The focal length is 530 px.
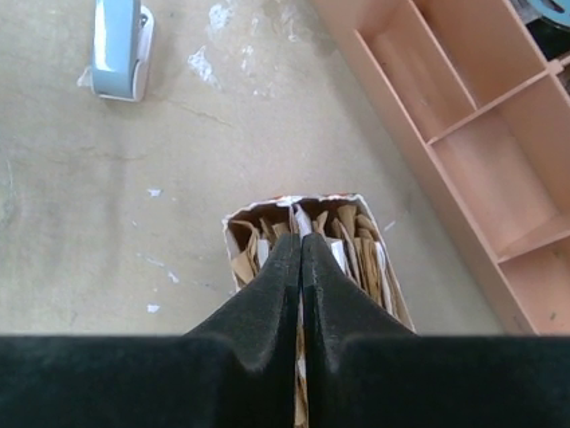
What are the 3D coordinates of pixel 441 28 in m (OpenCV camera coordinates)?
(0.103, -0.121, 0.334)

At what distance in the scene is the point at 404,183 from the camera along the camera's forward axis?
34.5 cm

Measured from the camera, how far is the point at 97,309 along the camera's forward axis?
0.328 m

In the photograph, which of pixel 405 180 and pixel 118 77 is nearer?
pixel 118 77

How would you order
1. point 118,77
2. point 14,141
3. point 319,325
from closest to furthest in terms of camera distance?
point 319,325 < point 118,77 < point 14,141

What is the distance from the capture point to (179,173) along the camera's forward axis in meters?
0.338

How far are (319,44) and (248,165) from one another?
96 millimetres

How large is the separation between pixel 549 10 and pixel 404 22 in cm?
9.9

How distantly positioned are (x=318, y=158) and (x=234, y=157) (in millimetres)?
55

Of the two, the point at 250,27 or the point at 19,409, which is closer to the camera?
the point at 19,409

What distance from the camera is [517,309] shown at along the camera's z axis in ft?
0.997

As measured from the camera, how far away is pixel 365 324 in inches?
3.31

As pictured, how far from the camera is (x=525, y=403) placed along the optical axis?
3.2cm

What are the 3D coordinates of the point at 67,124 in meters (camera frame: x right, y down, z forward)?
(-0.138, -0.057, 0.337)

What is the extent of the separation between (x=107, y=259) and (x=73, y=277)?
2.3cm

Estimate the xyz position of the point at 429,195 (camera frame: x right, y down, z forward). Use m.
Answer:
(0.094, -0.012, 0.338)

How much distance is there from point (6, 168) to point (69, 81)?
0.067 meters

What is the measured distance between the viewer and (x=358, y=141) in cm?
34.6

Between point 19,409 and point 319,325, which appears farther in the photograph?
point 319,325

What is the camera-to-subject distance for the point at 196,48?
1.133 ft

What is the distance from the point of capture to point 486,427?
1.23 inches

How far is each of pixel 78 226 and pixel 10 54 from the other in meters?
0.121

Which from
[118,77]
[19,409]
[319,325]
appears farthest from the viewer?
[118,77]
